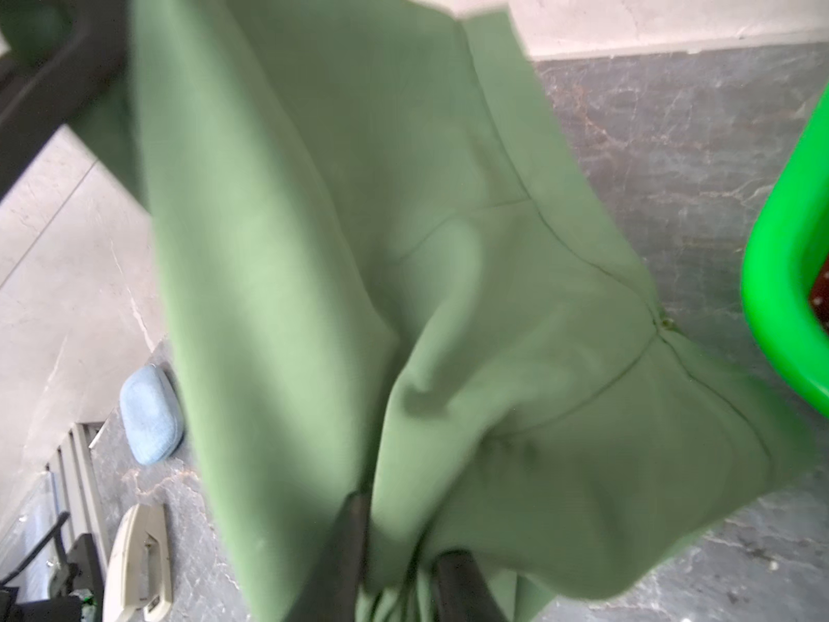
**Determine how far the end effector tips are from the green basket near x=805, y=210. Round it. Don't use digits.**
nineteen centimetres

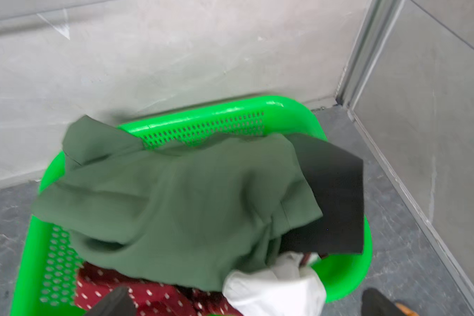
**Determine how far the end effector tips are from the green basket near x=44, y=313. Round it. Don't use digits.**
twenty-seven centimetres

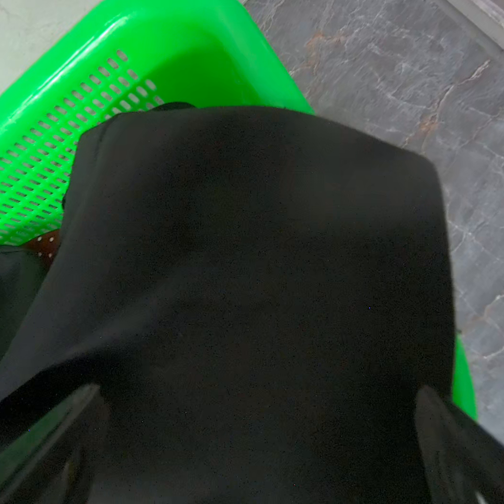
**Determine how far the end effector tips are from the green basket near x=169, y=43. Round it. Don't use digits.**
eighteen centimetres

